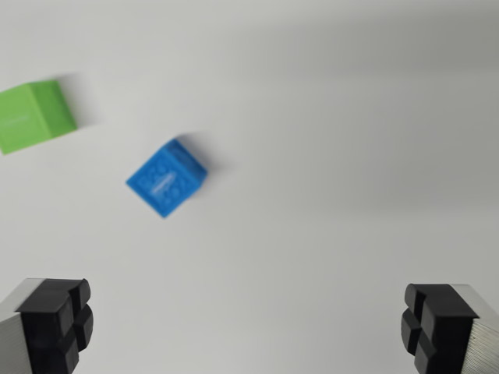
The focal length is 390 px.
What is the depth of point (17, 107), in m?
0.366
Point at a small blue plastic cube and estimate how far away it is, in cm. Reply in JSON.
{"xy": [167, 178], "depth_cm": 38.6}
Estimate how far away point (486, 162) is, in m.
0.421
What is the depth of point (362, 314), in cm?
47.9
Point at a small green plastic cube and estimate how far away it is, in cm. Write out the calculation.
Position in the image: (33, 115)
Edges: (20, 85), (40, 142)
Span in the image = sqrt((40 - 20)^2 + (142 - 85)^2) = 60 px
Real span: about 5.4 cm
Depth = focal length * real span / span in the image = 390 * 5.4 / 60 = 35.1 cm
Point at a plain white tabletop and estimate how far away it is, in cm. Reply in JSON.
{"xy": [335, 156], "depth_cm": 42.3}
